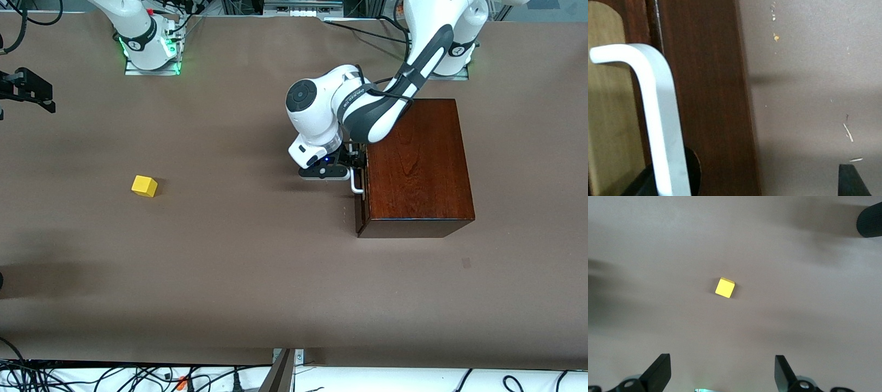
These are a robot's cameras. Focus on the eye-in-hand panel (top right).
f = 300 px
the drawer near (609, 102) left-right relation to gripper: left
